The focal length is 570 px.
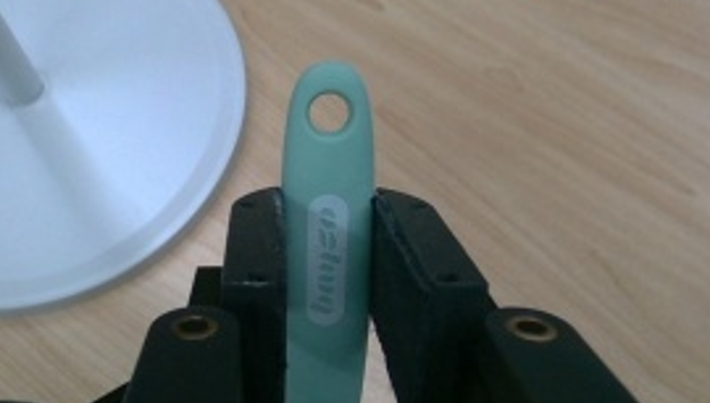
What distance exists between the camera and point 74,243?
0.227 metres

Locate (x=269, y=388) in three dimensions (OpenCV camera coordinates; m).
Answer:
(-0.012, 0.026, 0.078)

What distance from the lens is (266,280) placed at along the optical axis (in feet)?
0.246

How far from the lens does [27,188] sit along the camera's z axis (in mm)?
233

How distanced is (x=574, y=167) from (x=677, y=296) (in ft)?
0.232

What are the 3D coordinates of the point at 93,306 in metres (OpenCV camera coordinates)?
(-0.110, 0.044, 0.228)

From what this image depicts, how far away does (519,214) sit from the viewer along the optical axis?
10.81 inches

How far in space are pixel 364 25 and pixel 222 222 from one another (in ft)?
0.437

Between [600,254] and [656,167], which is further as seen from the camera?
[656,167]

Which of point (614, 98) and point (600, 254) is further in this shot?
point (614, 98)

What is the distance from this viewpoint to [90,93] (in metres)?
0.255

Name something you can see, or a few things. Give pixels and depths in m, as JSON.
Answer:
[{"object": "mint-green spatula", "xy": [330, 241], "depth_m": 0.101}]

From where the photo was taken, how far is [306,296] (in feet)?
0.349

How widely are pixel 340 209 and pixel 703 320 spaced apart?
23.2 centimetres

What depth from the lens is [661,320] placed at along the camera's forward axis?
265mm

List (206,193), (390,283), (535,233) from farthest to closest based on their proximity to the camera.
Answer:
(535,233)
(206,193)
(390,283)

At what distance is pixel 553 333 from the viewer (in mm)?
72

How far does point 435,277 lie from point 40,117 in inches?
9.25
